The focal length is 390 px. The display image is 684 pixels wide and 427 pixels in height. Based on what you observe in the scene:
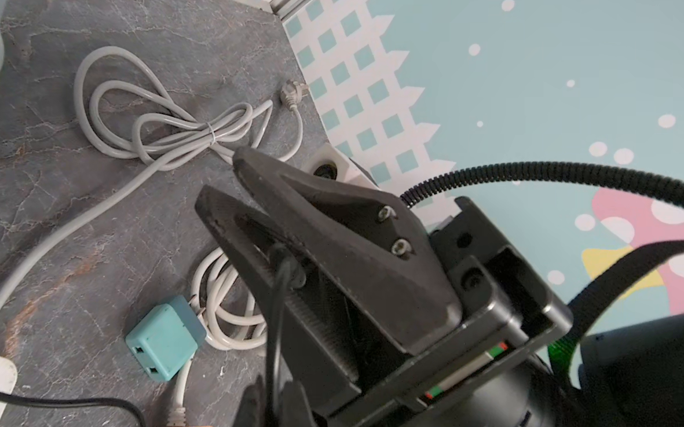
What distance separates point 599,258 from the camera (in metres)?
0.605

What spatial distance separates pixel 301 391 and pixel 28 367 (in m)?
0.221

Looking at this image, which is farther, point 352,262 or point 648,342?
point 648,342

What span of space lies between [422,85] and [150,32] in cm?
42.5

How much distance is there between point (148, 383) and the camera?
0.897 feet

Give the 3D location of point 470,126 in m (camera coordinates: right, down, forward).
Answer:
(0.187, -0.126, 0.632)

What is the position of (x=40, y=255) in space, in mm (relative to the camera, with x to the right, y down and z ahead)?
(-192, 26, 219)

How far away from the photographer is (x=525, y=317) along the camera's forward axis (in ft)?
0.443

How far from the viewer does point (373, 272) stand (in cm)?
12.6

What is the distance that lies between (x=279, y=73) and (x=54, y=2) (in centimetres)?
33.9

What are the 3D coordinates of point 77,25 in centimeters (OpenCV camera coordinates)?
(-23.6, -15.8, 30.4)

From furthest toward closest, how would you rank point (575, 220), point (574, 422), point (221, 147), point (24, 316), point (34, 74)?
point (575, 220) → point (221, 147) → point (34, 74) → point (24, 316) → point (574, 422)

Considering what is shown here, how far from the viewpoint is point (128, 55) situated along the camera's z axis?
32.8 centimetres

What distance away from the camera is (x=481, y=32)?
0.601m

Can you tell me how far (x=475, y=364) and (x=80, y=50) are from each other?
0.364 metres

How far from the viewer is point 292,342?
13.8cm

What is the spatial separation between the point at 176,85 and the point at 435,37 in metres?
0.415

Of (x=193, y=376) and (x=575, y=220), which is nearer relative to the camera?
(x=193, y=376)

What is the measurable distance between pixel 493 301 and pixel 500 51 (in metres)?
0.559

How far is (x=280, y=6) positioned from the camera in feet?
2.242

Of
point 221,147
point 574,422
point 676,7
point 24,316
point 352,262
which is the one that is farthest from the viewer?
point 676,7

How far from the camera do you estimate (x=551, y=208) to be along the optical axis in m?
0.615

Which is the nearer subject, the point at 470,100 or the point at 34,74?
the point at 34,74
